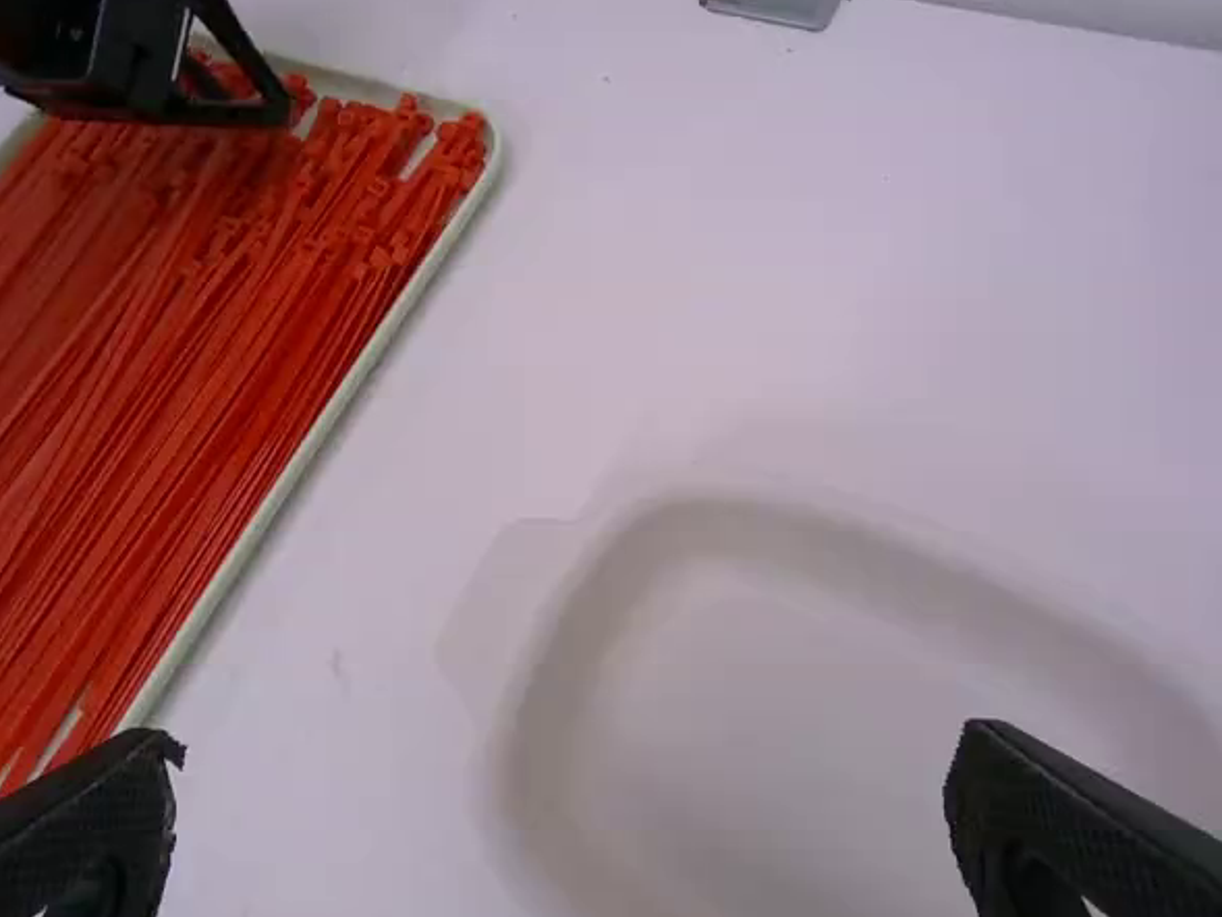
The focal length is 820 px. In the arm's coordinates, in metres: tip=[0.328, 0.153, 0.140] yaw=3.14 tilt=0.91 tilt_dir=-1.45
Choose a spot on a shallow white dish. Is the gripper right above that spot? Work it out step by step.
Shallow white dish: pixel (787, 654)
Going straight down, the gripper lands at: (662, 825)
Gap right in the picture ≈ 0.043 m
Gap up in the picture ≈ 0.051 m
Picture right, in the arm's axes = (cos(yaw), sin(yaw)) = (cos(3.14), sin(3.14)) = (-1.000, 0.002)
Picture up, in the arm's axes = (-sin(yaw), cos(yaw)) = (-0.002, -1.000)
Move = gap right × picture right + gap up × picture up = 0.043 × (-1.000, 0.002) + 0.051 × (-0.002, -1.000) = (-0.043, -0.051) m
Goal = tip + move = (0.328, 0.153) + (-0.043, -0.051) = (0.285, 0.102) m
Length of the move = √((-0.043)² + (-0.051)²) = 0.067 m
Lined up (within 0.02 m)? 0.067 ≥ 0.02, so no
